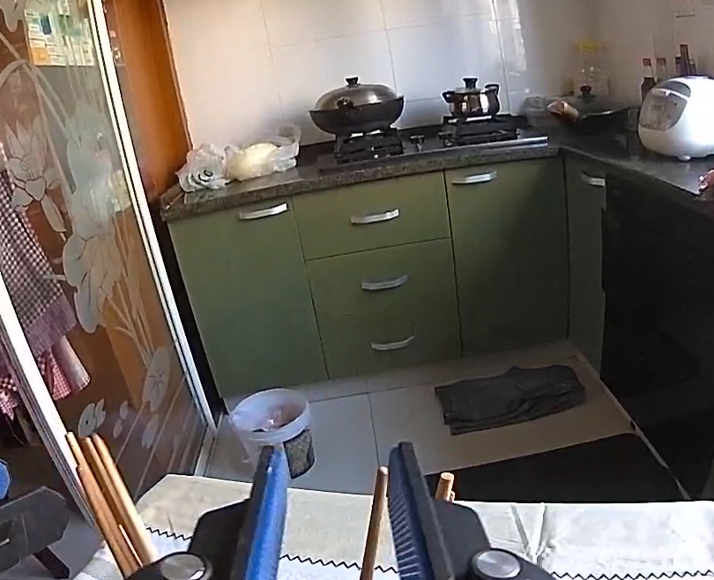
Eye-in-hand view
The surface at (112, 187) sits 133 cm from the camera.
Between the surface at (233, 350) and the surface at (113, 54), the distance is 104 cm.
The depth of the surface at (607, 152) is 139 cm.
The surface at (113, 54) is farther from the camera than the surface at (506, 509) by 94 cm.
